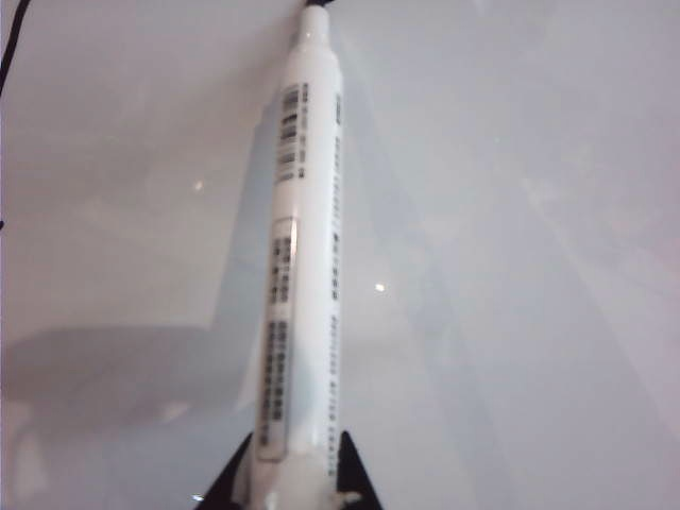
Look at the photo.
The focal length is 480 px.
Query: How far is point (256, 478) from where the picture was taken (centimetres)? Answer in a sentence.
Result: The depth is 8.2 cm.
